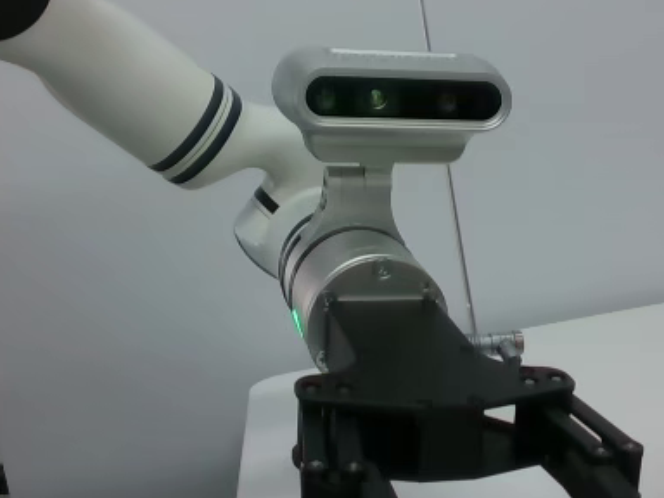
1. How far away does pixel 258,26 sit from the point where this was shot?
Roughly 82.4 centimeters.
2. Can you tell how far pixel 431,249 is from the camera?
Close to 85.6 centimeters.
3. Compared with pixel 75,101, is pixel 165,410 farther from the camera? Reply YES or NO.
YES
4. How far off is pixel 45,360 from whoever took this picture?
85.8 centimeters, roughly.
